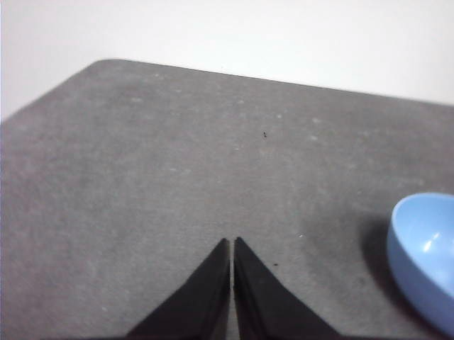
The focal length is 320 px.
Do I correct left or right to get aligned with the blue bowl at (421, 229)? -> right
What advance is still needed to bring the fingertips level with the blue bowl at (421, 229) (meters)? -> 0.152
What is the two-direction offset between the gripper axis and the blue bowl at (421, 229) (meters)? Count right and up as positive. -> (0.171, -0.083)
